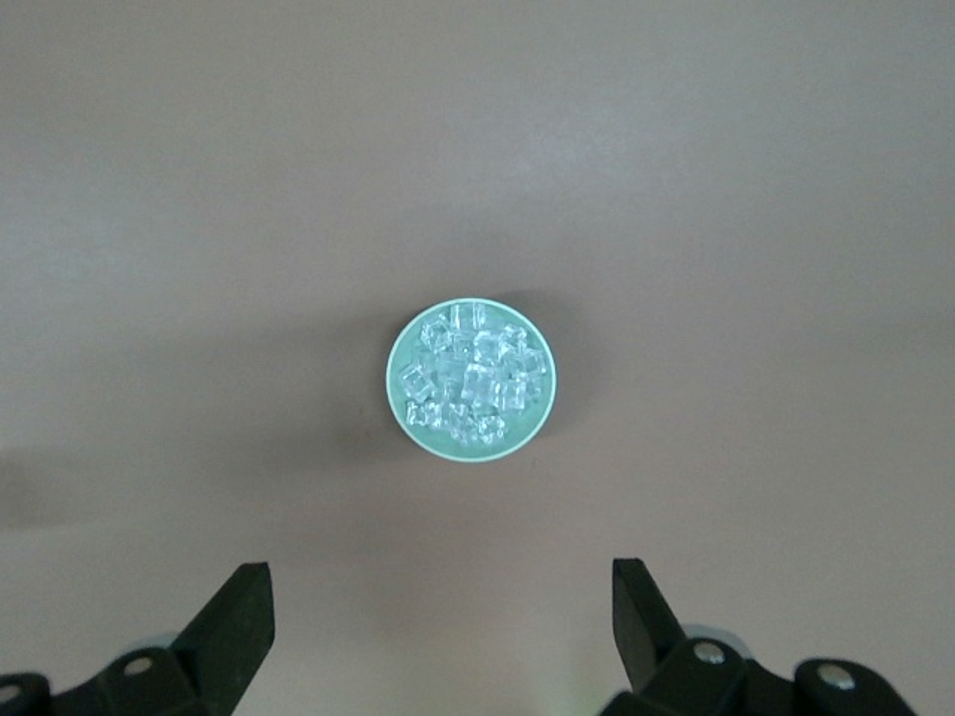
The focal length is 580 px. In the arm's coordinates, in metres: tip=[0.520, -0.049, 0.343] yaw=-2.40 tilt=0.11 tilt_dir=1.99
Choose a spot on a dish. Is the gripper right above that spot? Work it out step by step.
Dish: pixel (470, 381)
Where the gripper would land: (476, 352)
Offset right in the image ≈ -0.005 m
Offset up in the image ≈ -0.024 m
Image right, in the arm's axes = (cos(yaw), sin(yaw)) = (cos(-2.40), sin(-2.40)) = (-0.737, -0.675)
Image up, in the arm's axes = (-sin(yaw), cos(yaw)) = (0.675, -0.737)
Move = offset right × image right + offset up × image up = -0.005 × (-0.737, -0.675) + (-0.024) × (0.675, -0.737) = (-0.013, 0.021) m
New position = tip + move = (0.520, -0.049) + (-0.013, 0.021) = (0.507, -0.028) m
Distance to move = √((-0.013)² + 0.021²) = 0.025 m
Lined up (within 0.02 m)? 0.025 ≥ 0.02, so no
